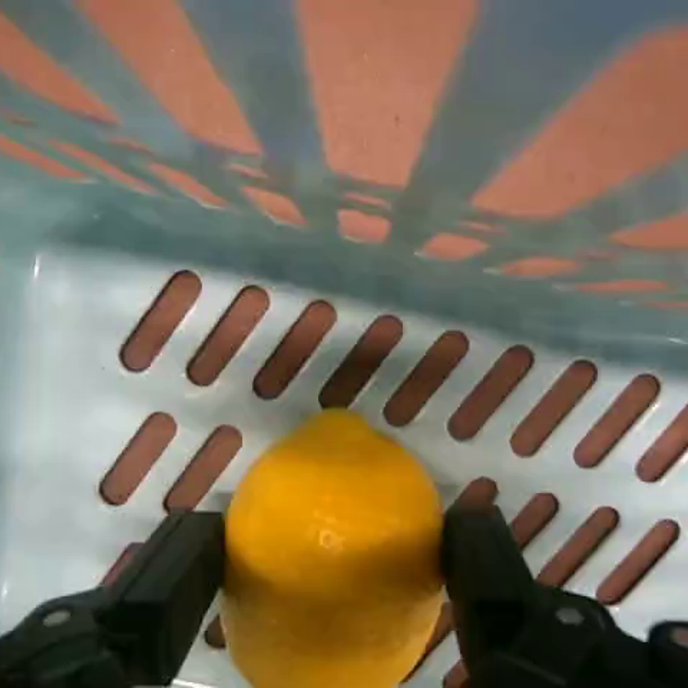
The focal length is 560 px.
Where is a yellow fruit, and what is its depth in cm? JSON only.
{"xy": [331, 591], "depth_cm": 12.1}
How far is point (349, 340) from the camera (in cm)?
17.9
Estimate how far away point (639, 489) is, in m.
0.187
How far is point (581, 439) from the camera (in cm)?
18.4
